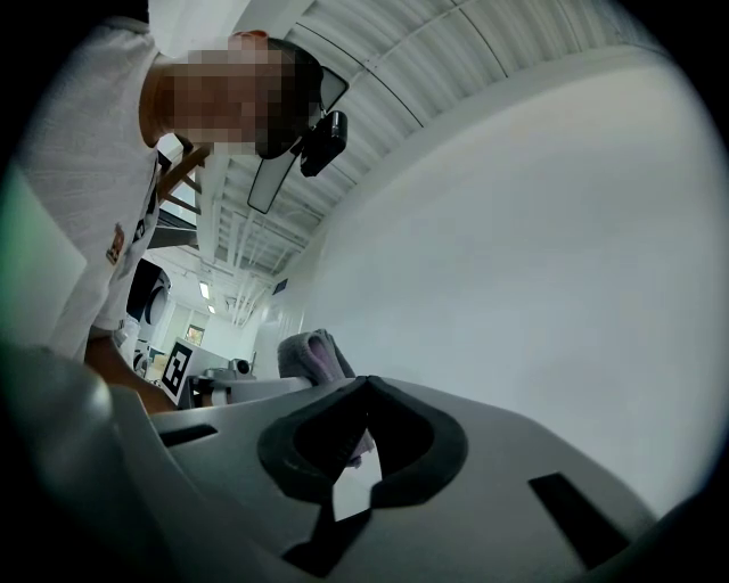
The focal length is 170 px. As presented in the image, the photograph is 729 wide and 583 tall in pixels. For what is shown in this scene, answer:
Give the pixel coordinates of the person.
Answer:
(103, 216)

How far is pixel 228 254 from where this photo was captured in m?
1.87

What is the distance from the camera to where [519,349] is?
0.763ft

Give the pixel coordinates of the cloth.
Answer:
(310, 353)

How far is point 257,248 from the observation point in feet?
6.04

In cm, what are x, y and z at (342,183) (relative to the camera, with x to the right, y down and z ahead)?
(-19.6, -93.3, 133.8)

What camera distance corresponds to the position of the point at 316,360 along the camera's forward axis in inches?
5.83

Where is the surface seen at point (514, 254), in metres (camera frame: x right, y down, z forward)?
(0.315, -0.078, 0.291)

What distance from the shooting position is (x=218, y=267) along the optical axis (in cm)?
224.4

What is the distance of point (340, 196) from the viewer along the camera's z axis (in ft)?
4.75

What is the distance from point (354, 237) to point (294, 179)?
100.9cm

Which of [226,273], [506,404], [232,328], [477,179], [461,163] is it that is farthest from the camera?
[232,328]

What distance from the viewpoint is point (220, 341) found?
13.865ft

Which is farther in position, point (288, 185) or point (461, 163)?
point (288, 185)

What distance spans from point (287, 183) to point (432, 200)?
1400 mm

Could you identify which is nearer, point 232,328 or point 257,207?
point 257,207

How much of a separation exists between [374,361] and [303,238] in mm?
1614

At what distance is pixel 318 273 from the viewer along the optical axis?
41.10 inches

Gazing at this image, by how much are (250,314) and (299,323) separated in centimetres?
383.5
